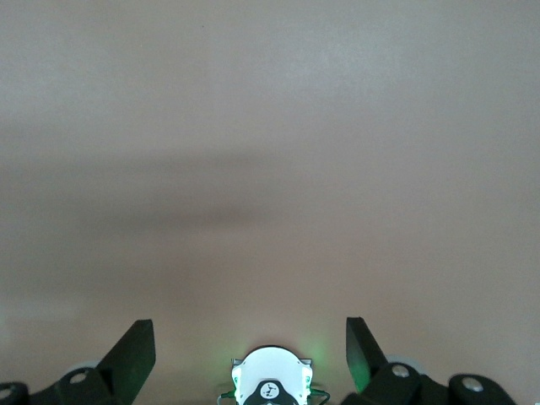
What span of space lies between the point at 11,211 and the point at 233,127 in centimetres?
50.2

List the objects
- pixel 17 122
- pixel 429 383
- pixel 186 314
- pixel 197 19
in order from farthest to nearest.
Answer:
pixel 186 314, pixel 17 122, pixel 197 19, pixel 429 383

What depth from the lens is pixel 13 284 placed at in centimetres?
72.9

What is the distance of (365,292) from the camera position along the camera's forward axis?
0.707 metres

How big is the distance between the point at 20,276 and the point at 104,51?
52.8cm

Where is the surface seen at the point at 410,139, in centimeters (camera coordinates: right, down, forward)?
(25.8, -12.0, 60.6)

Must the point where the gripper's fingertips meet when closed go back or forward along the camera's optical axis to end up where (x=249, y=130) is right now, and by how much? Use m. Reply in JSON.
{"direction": "forward", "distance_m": 0.448}

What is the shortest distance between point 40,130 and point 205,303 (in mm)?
482

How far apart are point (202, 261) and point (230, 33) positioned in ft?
1.469

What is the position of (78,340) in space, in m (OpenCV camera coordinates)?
(-0.461, 0.325, 0.768)

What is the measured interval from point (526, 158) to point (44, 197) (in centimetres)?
95.1

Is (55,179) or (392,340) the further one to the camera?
(392,340)

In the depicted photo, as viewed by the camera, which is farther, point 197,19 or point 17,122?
point 17,122

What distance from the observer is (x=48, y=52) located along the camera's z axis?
22.81 inches

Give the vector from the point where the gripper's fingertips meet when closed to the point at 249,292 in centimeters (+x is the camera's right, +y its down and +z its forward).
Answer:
(-3.9, 13.5, 55.4)

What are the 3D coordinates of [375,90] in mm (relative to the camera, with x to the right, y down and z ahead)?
(184, -203, 582)

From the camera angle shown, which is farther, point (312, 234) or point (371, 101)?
point (312, 234)

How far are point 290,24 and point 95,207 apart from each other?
51.8 centimetres

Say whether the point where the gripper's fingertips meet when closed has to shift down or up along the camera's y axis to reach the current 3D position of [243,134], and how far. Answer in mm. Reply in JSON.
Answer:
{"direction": "up", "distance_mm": 190}

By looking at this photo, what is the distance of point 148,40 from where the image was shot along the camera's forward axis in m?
0.568

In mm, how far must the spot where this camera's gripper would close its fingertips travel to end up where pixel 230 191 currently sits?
498

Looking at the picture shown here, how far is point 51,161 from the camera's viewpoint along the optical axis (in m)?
0.640

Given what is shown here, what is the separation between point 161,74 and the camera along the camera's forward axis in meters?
0.585

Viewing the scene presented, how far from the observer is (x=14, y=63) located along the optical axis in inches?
23.08

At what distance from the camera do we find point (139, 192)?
2.150ft

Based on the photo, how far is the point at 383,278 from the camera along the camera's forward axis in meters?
0.694

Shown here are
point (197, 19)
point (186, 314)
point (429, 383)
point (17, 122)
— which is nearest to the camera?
point (429, 383)
